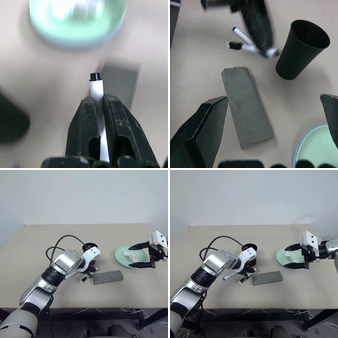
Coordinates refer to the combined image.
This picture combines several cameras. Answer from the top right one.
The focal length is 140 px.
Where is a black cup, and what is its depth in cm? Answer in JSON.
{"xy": [301, 50], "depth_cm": 25.0}
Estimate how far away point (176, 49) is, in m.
0.30
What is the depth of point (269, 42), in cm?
17.9
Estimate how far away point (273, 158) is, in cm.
23.3
